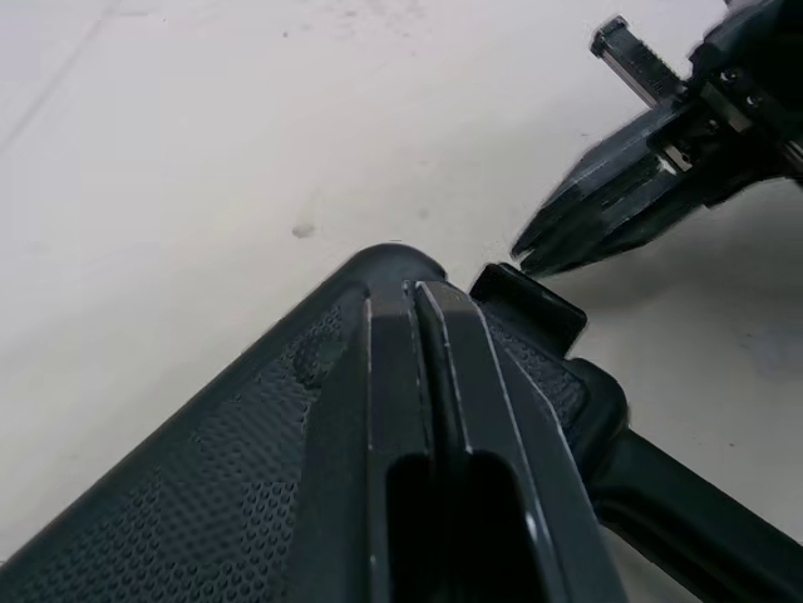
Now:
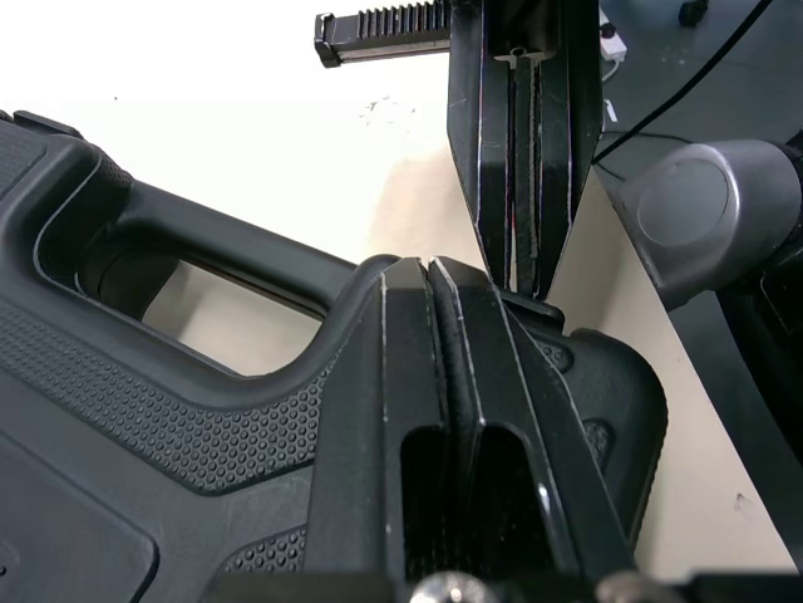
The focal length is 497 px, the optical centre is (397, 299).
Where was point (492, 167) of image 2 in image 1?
moved
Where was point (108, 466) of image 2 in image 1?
out of view
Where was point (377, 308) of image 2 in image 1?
on the gripper
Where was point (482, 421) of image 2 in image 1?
on the gripper
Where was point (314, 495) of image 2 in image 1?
on the gripper
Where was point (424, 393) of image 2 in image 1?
on the gripper
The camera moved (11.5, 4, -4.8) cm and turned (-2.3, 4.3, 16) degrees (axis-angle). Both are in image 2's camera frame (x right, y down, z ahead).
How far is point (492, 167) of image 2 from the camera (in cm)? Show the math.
Same point in image 1: it moved, so can't triangulate
Estimated depth ~ 11.2 cm
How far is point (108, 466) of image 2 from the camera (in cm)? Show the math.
Same point in image 1: out of view, so can't triangulate
Estimated depth ~ 9.3 cm
